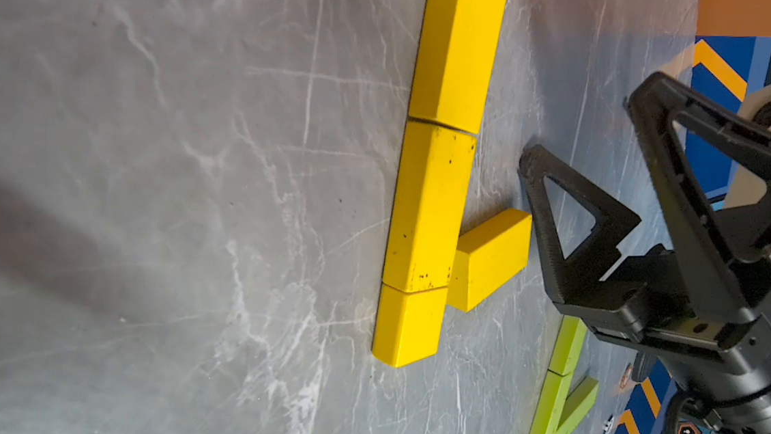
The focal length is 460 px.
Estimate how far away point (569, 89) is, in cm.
27.2
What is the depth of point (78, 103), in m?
0.095
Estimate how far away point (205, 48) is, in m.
0.110
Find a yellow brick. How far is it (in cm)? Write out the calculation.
Location: (410, 314)
Edges: (403, 365), (413, 293)
Size in the image = √((413 - 403)² + (365 - 293)²) = 73 px
Actual size ≈ 2.9 cm
Depth = focal length · actual size / size in the image = 460 · 2.9 / 73 = 18.3 cm
